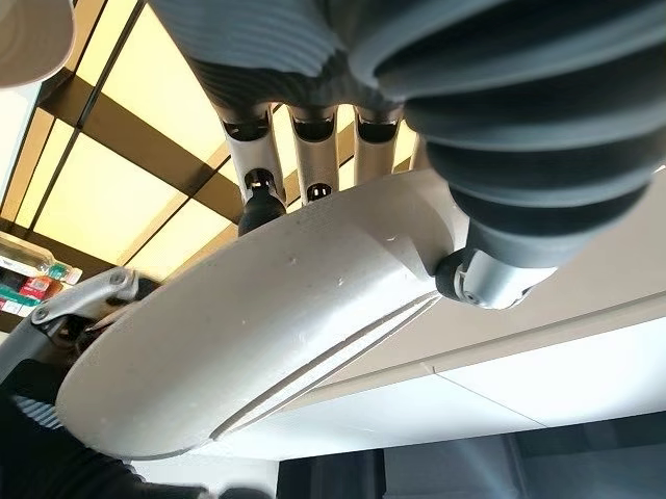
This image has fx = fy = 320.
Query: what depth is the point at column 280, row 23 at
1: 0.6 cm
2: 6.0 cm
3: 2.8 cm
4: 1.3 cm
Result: 2
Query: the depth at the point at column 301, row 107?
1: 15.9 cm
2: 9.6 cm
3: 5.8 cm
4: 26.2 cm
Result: 2
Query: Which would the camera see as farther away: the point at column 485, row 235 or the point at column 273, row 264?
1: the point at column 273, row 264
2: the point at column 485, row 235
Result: 1
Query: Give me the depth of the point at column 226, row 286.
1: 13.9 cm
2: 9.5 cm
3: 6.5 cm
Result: 2
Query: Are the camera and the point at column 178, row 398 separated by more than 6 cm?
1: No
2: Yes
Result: 2
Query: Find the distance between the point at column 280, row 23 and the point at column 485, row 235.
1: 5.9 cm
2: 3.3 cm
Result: 1
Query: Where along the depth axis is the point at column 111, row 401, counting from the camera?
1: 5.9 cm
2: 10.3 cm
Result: 2
